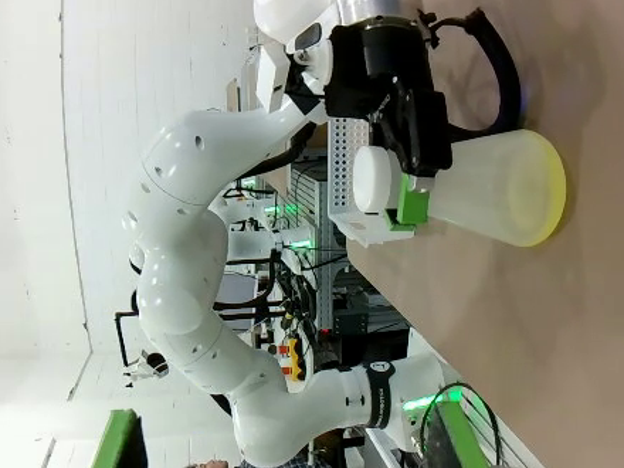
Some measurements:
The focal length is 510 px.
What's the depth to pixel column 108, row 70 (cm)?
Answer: Approximately 428.1 centimetres
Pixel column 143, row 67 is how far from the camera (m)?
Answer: Approximately 4.375 metres
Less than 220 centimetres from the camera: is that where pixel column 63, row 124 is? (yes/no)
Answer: No
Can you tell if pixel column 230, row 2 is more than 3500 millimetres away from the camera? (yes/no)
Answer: Yes
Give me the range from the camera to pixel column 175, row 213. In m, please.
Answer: Approximately 0.584 metres
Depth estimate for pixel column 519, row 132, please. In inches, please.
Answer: Approximately 17.6 inches
